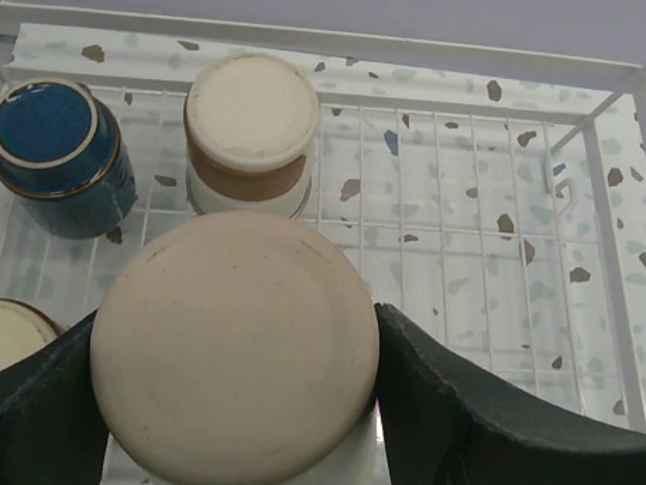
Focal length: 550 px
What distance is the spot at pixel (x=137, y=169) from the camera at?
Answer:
37.9cm.
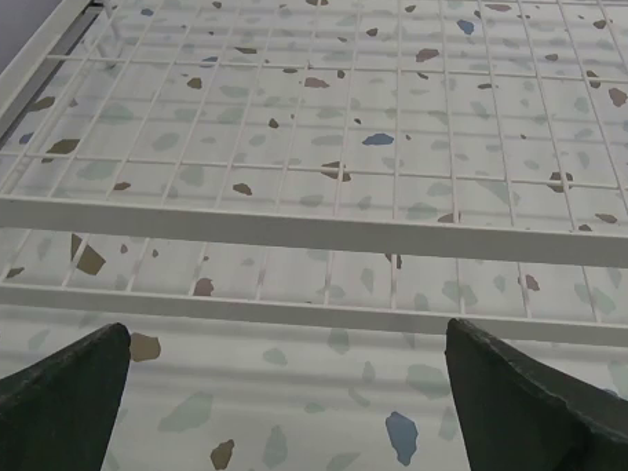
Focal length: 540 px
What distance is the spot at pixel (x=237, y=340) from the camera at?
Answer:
24.8cm.
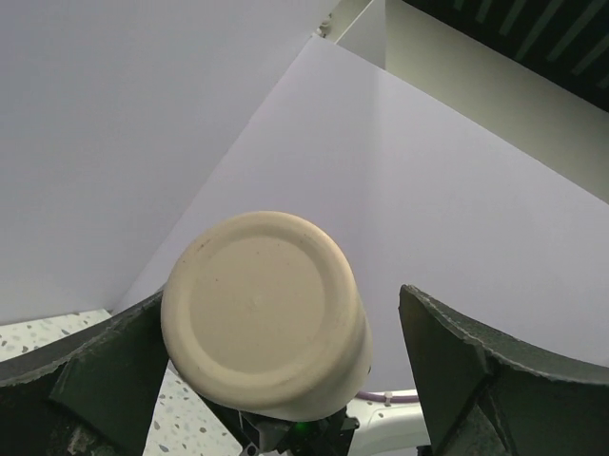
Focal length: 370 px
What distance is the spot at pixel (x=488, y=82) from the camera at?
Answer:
221.2cm.
